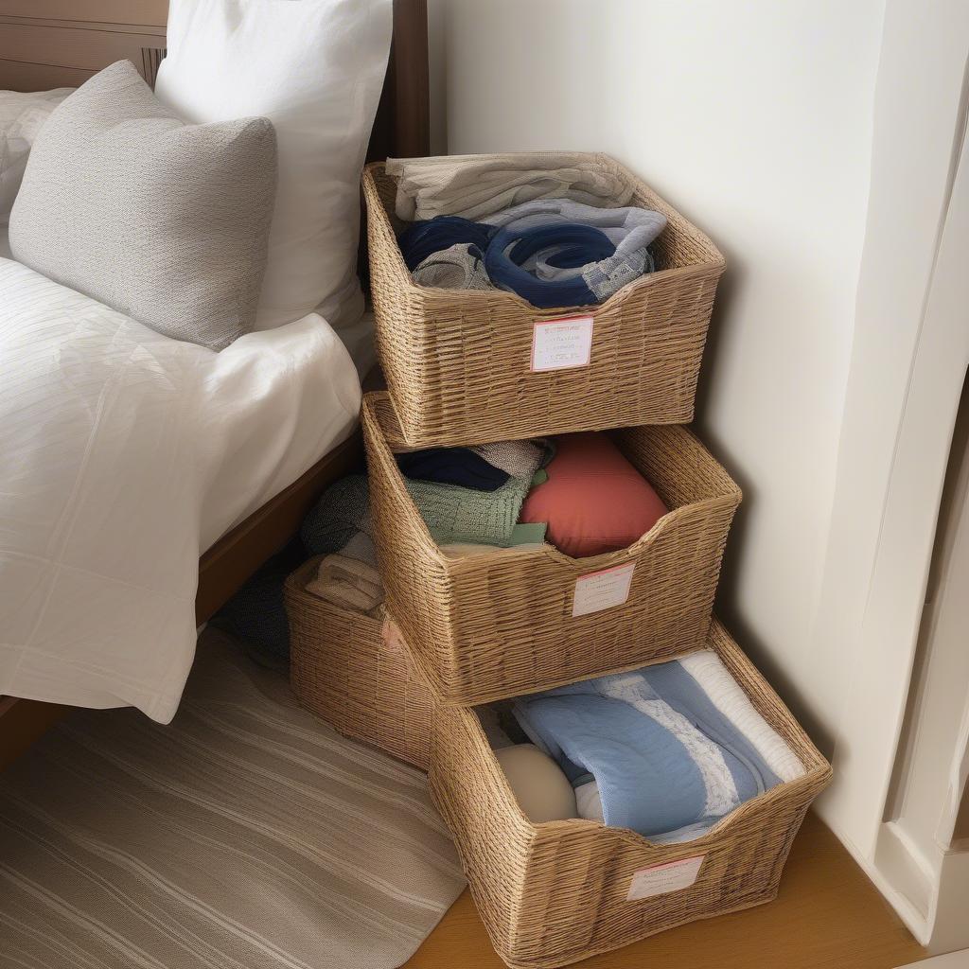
The scene depth at the wicker basket @ (x=537, y=586) is 1.79 m.
As the crow flies, the folded clothing @ (x=660, y=745) to the beige folded cloth @ (x=501, y=183) is 0.74 m.
The textured gray pillow @ (x=149, y=208) appears at a camera distance of 1.88 m.
Taking depth into account, the top wicker basket @ (x=497, y=337) and the textured gray pillow @ (x=149, y=208) are 0.48 m apart.
